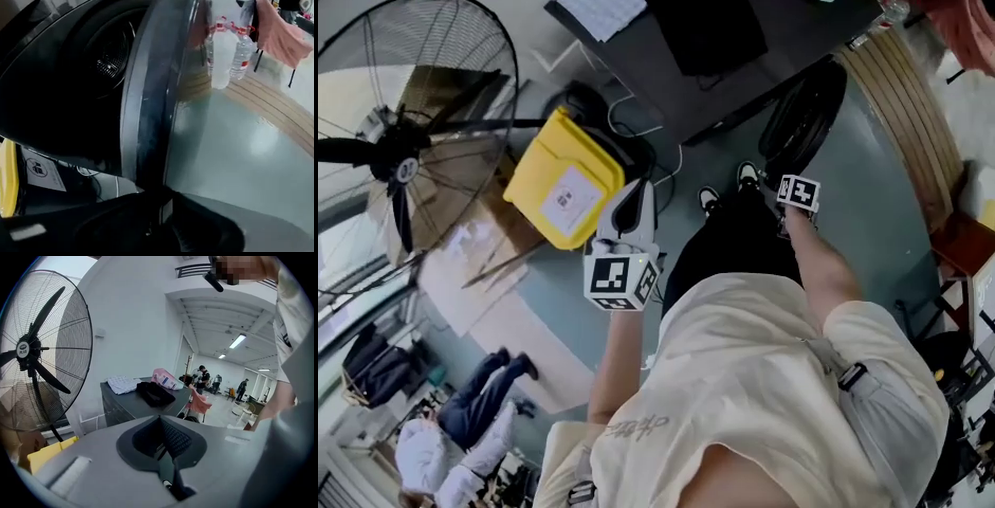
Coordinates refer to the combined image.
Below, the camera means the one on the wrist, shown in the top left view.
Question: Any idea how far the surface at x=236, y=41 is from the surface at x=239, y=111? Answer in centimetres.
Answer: 48.2 centimetres

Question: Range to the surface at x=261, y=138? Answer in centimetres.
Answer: 61.8 centimetres

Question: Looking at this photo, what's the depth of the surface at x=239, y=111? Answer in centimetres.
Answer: 75.0 centimetres

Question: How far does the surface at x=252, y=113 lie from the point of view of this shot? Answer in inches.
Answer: 31.4 inches

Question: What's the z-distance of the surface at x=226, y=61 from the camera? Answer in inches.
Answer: 29.5 inches

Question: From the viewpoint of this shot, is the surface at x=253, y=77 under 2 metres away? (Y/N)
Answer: Y

